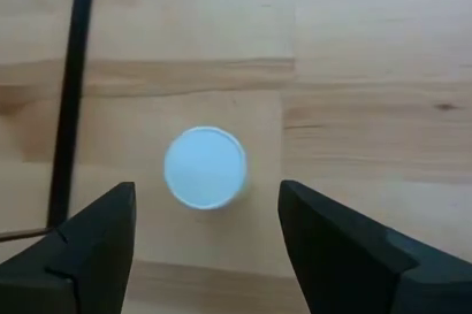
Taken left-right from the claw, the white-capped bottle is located 3 millimeters left.
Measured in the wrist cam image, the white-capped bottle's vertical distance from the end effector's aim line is 6 millimeters up.
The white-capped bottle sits 118 millimeters from the camera.
